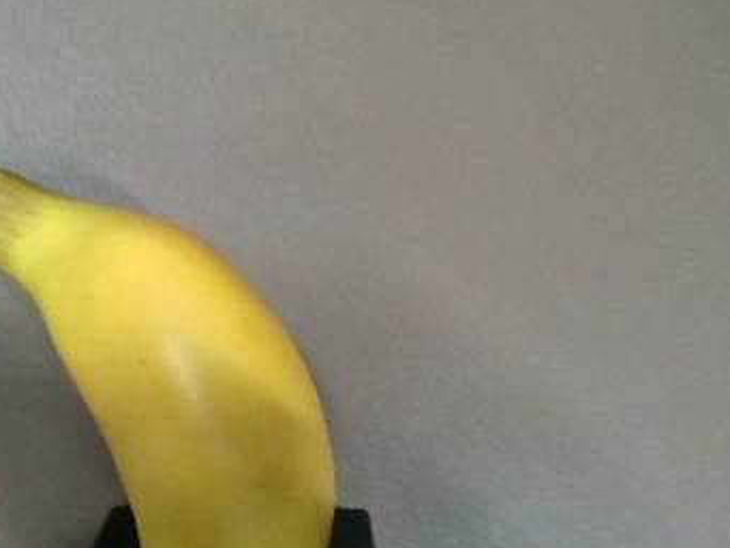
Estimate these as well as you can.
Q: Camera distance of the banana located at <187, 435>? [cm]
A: ~13.2 centimeters
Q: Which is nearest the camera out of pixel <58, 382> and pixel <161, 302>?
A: pixel <161, 302>
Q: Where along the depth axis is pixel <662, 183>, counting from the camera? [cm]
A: ~21.2 centimeters
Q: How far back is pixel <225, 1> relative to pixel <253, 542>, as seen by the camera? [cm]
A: ~4.5 centimeters
